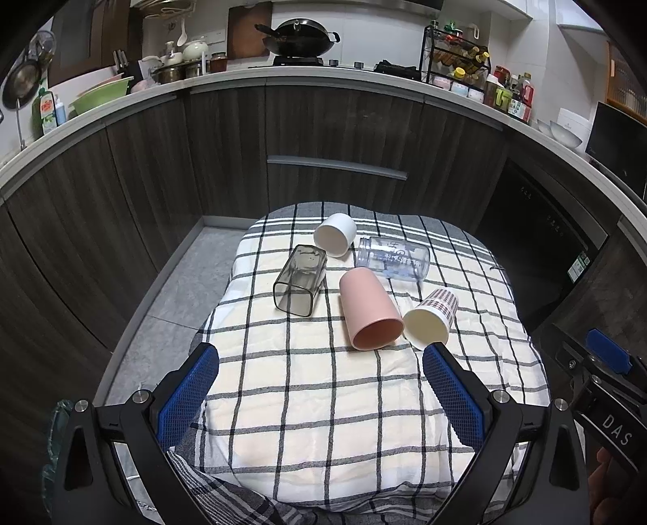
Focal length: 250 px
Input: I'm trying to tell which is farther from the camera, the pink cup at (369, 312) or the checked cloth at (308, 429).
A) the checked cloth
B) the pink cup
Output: B
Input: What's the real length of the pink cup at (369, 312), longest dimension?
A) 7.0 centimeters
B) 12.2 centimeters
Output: B
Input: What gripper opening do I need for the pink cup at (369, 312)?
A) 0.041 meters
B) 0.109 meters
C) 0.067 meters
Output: C
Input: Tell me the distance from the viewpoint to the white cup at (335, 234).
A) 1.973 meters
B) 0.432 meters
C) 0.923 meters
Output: B
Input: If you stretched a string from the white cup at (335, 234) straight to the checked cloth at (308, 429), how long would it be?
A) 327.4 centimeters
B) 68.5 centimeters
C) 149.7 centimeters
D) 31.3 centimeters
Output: D
